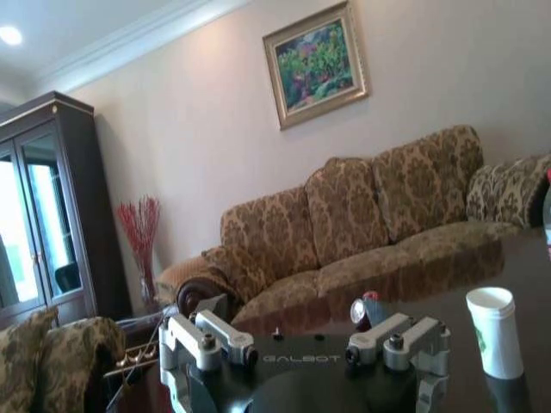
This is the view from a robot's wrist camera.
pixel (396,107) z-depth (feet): 8
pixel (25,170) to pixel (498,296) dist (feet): 11
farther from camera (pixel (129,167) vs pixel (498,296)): pixel (129,167)
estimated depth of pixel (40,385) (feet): 4
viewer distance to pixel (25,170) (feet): 8
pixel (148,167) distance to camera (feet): 9
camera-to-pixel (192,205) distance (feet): 9
